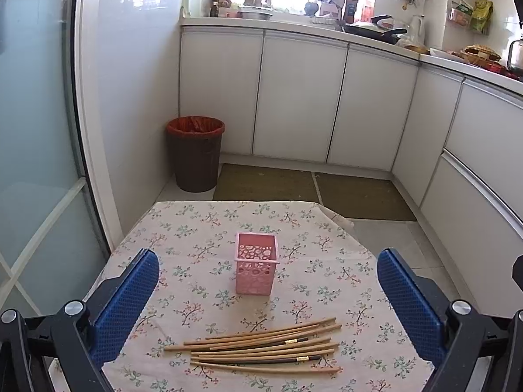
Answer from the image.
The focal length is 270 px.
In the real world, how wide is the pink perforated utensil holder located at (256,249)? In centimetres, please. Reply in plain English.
Measured across, the pink perforated utensil holder located at (256,249) comes to 6.9cm.
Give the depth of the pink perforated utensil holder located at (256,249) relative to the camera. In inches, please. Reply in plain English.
Seen from the camera, the pink perforated utensil holder located at (256,249) lies at a depth of 20.3in.
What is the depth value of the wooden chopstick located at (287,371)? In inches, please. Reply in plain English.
In this image, the depth of the wooden chopstick located at (287,371) is roughly 13.8in.
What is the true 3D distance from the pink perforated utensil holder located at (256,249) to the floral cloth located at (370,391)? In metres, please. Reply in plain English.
From the pink perforated utensil holder located at (256,249) to the floral cloth located at (370,391) it is 0.349m.
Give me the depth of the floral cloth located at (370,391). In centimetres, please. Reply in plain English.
From the lens, the floral cloth located at (370,391) is about 31.7cm away.
